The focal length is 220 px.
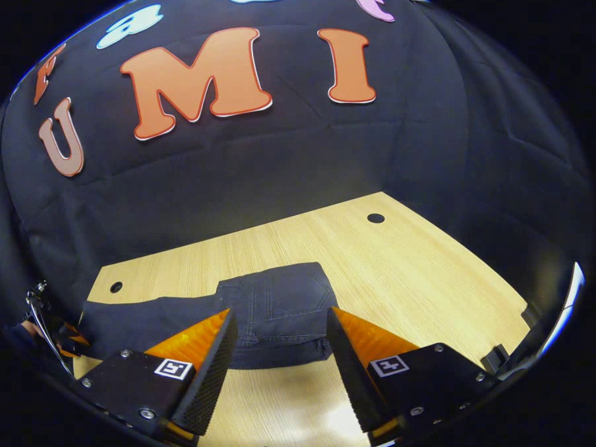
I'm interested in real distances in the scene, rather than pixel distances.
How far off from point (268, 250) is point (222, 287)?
0.586ft

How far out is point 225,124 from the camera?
434 mm

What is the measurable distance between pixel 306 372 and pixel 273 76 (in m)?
0.691

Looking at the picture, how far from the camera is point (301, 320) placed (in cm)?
32.5

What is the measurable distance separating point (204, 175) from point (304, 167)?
276 millimetres

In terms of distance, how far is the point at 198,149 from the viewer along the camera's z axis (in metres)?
0.454

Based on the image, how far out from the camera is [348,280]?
1.427 feet

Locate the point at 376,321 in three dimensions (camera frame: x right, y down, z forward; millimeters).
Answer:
(152, 206, 339)

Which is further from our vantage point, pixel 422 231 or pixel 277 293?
pixel 422 231

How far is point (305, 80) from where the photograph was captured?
0.408m

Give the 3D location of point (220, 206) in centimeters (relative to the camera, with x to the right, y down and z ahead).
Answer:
(-22.0, -5.7, 57.4)

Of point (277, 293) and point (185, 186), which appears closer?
point (277, 293)

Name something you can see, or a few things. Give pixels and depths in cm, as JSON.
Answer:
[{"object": "jeans", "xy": [248, 310], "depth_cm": 35.1}, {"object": "table", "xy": [420, 277], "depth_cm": 41.0}]

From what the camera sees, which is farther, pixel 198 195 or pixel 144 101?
pixel 198 195

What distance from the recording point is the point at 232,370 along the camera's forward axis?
28.1cm

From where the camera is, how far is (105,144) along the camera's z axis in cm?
34.4

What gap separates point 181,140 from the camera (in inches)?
16.66

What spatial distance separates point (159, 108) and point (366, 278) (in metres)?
0.656
